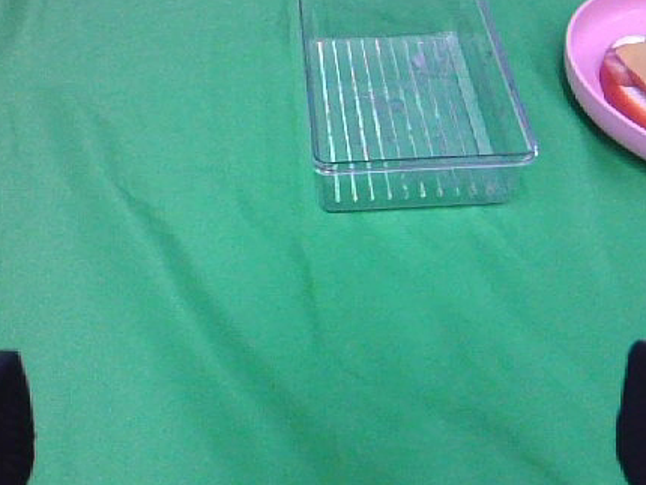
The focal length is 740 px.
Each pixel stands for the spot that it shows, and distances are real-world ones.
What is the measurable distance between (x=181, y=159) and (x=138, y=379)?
0.157 m

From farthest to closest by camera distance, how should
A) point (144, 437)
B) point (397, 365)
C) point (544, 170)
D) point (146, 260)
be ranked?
point (544, 170)
point (146, 260)
point (397, 365)
point (144, 437)

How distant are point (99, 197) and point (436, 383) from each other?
236 millimetres

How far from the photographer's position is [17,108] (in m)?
0.513

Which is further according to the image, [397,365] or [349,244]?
[349,244]

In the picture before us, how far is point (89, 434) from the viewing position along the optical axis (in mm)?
375

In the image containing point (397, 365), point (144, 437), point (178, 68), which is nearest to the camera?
point (144, 437)

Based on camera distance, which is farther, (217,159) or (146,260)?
(217,159)

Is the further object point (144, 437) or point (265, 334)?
point (265, 334)

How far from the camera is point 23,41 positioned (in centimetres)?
55.6

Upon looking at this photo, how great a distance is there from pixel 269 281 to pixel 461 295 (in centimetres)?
11.1

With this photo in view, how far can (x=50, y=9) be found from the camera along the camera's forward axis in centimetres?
58.1

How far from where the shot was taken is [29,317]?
16.32 inches

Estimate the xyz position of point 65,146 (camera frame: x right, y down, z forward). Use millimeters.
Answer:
(-171, -64, 492)

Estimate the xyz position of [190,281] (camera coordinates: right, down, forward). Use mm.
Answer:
(-77, 22, 429)

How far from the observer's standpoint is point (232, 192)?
0.471 m

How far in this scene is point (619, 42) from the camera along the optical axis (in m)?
0.541

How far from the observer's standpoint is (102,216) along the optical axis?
45.7 centimetres

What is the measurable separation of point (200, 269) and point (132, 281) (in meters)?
0.039

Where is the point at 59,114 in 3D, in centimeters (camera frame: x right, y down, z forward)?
(-18.2, -8.8, 51.0)

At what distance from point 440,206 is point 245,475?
0.664ft

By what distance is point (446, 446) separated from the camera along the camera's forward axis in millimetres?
375

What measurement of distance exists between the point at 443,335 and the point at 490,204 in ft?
0.334
